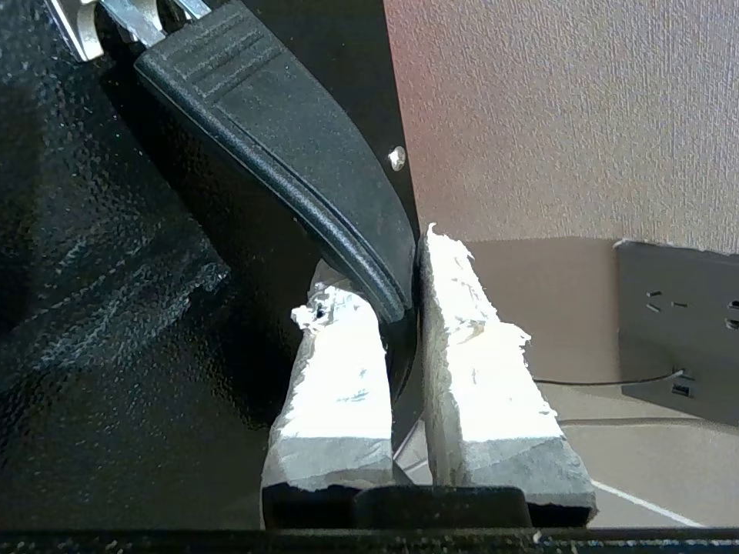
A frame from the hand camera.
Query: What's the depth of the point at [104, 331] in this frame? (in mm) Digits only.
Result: 110
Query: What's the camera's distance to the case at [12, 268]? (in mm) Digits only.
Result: 95
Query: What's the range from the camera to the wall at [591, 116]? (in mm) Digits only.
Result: 285
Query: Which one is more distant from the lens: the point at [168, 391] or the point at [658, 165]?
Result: point at [658, 165]
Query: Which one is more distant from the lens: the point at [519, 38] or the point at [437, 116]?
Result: point at [437, 116]
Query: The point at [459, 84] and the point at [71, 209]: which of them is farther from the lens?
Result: point at [459, 84]
